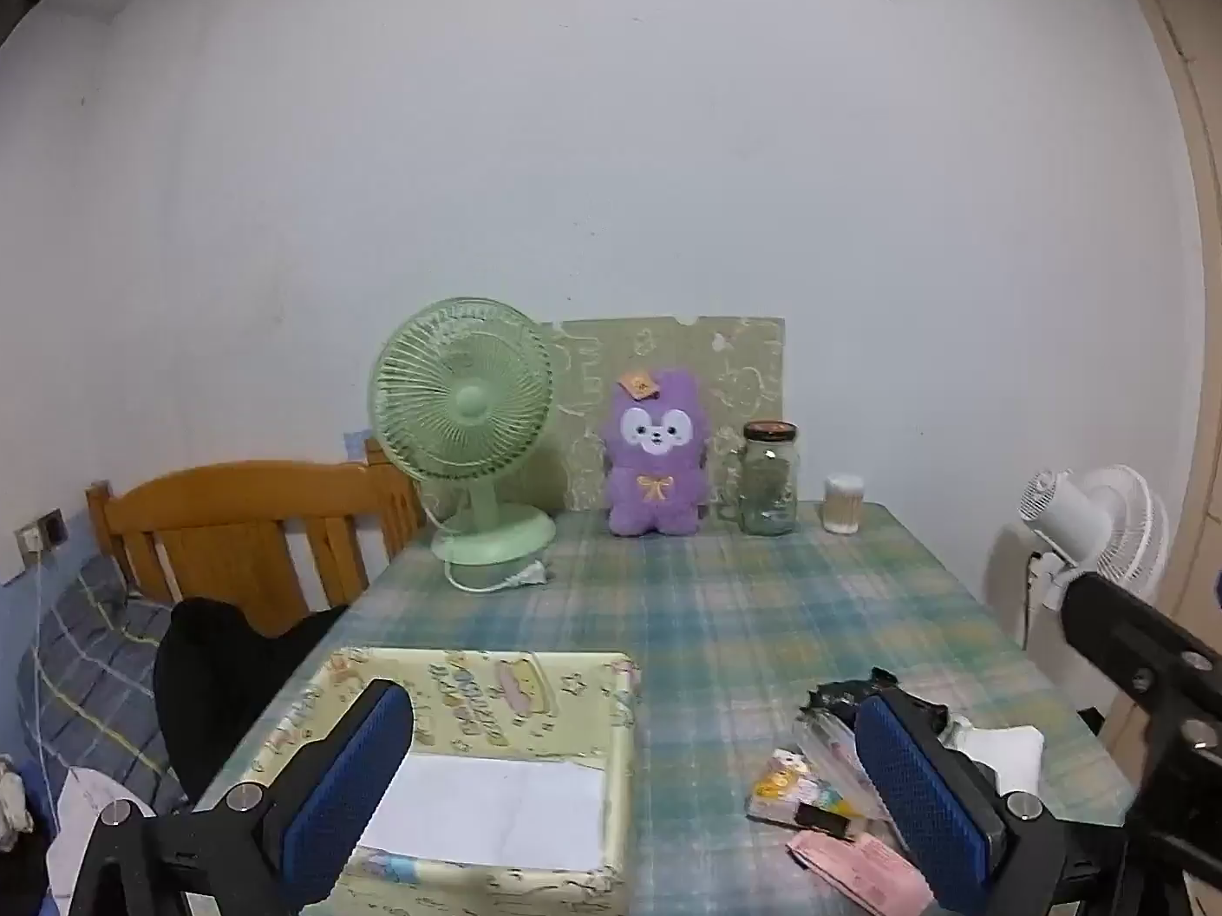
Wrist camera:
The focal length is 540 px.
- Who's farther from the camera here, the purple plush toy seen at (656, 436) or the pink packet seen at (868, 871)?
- the purple plush toy
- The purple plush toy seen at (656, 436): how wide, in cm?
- 12.7 cm
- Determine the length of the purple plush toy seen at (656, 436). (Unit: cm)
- 21.1 cm
